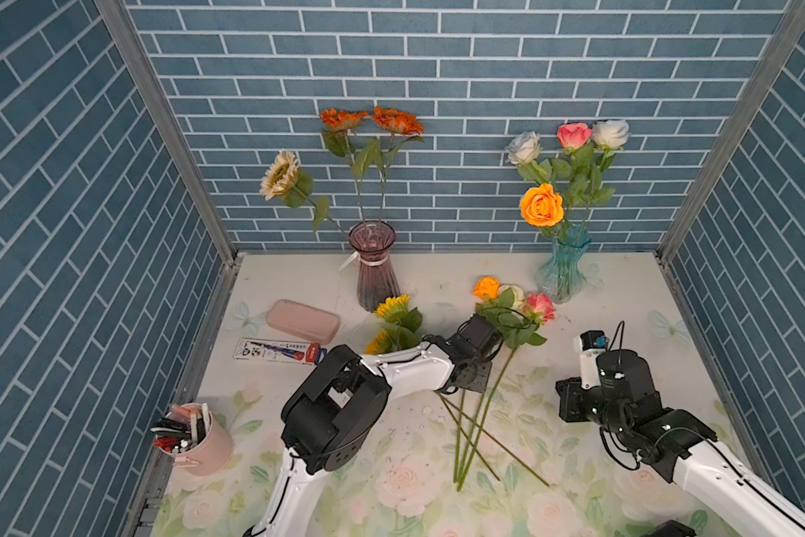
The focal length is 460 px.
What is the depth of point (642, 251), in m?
1.266
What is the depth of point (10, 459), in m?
0.617
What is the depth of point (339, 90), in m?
0.929
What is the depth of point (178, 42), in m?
0.857
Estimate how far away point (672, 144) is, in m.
1.027
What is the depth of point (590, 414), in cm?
70.9
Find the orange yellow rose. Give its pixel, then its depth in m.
(540, 205), 0.827 m
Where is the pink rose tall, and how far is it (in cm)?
(575, 136), 95.2 cm
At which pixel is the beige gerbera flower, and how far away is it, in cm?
(282, 180), 76.6 cm
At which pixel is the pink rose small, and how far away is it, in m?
(540, 308), 1.067 m
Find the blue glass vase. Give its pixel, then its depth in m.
(561, 277), 1.083 m
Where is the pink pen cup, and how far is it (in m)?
(201, 441), 0.790 m
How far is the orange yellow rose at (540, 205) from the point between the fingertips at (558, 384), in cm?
32.6
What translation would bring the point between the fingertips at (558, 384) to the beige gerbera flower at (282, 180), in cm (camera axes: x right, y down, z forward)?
-47.9, -35.5, -7.3
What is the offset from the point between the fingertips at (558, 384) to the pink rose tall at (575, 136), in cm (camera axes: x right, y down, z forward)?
6.7, -49.1, 11.3
